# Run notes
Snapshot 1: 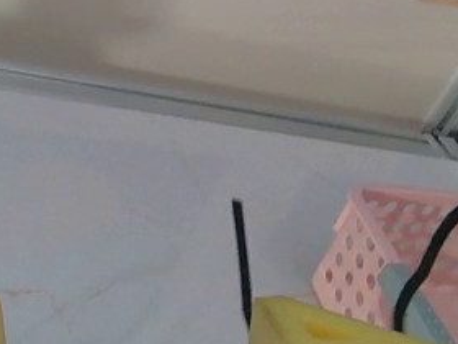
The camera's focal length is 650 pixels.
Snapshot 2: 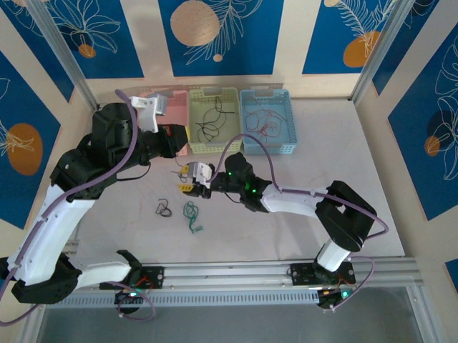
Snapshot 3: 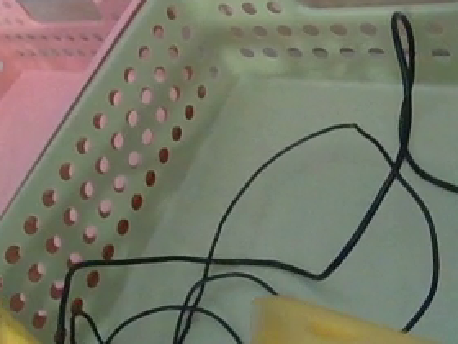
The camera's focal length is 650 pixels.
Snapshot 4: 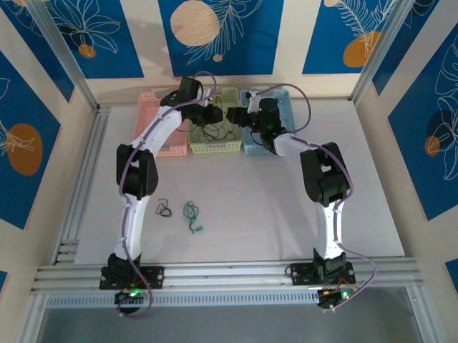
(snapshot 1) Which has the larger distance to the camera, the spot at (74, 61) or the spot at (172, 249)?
Farther: the spot at (74, 61)
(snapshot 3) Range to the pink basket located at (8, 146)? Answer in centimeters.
The pink basket located at (8, 146) sits about 43.9 centimetres away.
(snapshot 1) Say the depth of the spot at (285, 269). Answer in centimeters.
The camera is 46.1 centimetres from the spot at (285, 269).
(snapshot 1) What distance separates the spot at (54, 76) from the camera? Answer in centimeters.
Somewhere near 55.4 centimetres.
